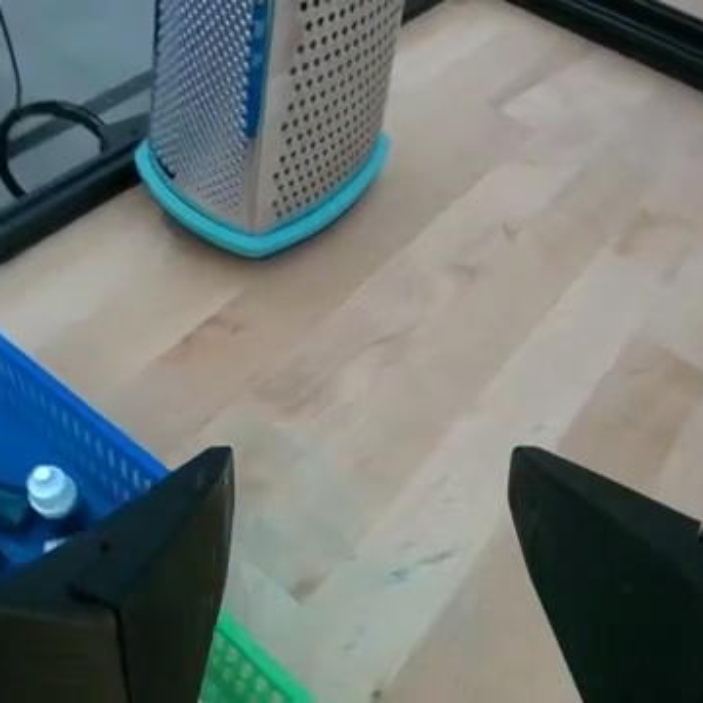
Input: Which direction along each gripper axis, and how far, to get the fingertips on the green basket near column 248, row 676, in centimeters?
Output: left: 3.2cm; down: 12.3cm; forward: 7.1cm
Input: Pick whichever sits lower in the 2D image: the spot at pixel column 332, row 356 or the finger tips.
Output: the finger tips
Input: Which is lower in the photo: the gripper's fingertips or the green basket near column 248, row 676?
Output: the green basket near column 248, row 676
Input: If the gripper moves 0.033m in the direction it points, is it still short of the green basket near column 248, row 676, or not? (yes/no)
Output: yes
